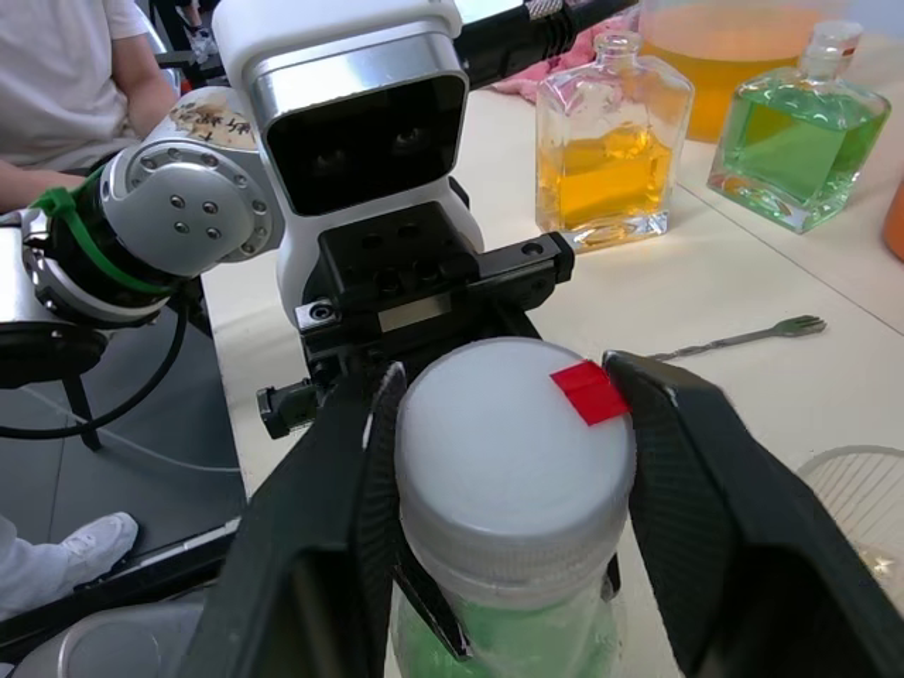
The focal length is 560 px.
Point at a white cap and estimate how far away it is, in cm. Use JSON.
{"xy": [513, 488], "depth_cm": 8.0}
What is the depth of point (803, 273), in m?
0.386
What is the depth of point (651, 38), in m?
0.502
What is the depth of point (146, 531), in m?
1.088
